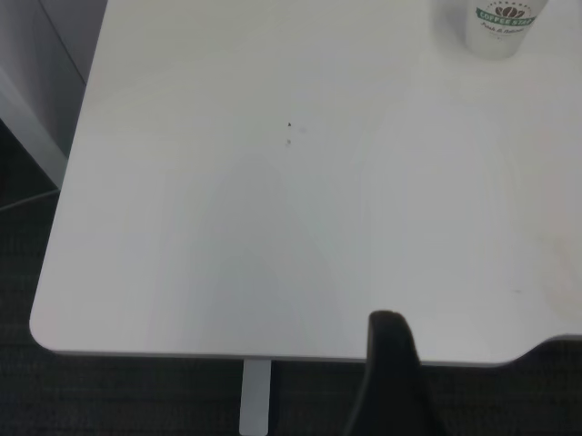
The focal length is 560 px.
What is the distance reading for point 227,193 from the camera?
1.764ft

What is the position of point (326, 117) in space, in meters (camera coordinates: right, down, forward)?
(0.030, -0.110, 0.573)

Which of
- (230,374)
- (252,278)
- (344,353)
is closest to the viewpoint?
(344,353)

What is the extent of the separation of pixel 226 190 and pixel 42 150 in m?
0.232

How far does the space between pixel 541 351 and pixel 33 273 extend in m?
1.292

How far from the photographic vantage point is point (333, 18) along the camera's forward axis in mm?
632

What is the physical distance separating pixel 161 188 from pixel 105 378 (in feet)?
3.172

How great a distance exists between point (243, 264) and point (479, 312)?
8.25 inches

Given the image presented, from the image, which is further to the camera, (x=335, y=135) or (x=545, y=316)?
(x=335, y=135)

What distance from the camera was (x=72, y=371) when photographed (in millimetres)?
1366

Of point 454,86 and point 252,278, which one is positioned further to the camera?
point 454,86

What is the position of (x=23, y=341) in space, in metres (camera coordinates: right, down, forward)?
(-0.683, 0.294, 1.403)

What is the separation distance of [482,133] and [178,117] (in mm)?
308

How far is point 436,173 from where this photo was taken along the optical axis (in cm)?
53.9

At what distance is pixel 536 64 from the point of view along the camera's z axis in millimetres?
592

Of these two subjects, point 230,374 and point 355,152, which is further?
point 230,374

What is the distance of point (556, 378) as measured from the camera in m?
1.297

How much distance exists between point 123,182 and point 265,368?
0.853 meters

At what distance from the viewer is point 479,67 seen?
0.593m

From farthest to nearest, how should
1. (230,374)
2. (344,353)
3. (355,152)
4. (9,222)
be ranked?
1. (9,222)
2. (230,374)
3. (355,152)
4. (344,353)

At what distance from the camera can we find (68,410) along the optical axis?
132.8 centimetres

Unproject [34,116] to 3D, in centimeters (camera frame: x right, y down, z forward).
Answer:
(-26.8, -11.0, 57.4)

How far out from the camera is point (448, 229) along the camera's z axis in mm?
512
